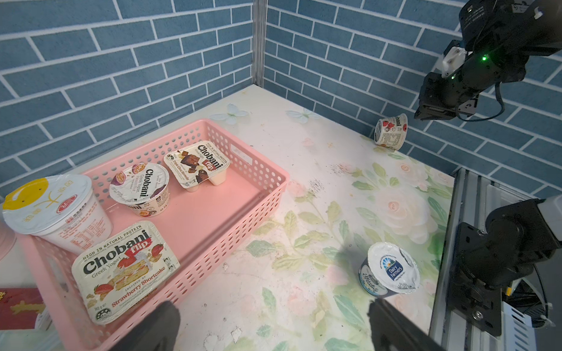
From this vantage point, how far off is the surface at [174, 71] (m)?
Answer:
Approximately 0.539 metres.
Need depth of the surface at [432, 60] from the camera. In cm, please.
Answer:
Approximately 51.0 centimetres.
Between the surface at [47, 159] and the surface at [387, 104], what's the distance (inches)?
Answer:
Approximately 33.2 inches.
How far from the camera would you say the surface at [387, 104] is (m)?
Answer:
Approximately 0.613 metres.
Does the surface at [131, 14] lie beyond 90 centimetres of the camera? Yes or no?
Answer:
No.
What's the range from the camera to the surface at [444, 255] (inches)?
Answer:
Approximately 15.9 inches.
